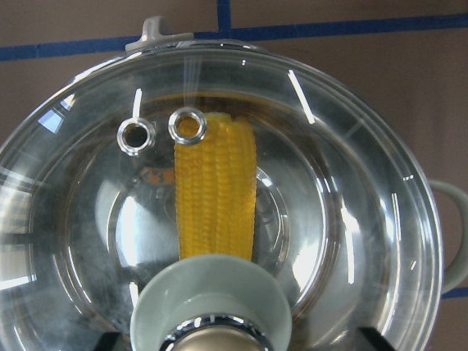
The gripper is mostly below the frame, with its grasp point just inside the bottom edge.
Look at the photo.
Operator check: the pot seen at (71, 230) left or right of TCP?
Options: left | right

left

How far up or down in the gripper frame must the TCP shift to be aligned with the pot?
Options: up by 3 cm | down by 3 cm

up by 3 cm

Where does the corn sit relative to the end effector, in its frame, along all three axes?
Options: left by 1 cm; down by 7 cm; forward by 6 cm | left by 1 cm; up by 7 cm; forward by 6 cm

left by 1 cm; up by 7 cm; forward by 6 cm

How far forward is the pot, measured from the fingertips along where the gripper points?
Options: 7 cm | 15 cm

7 cm

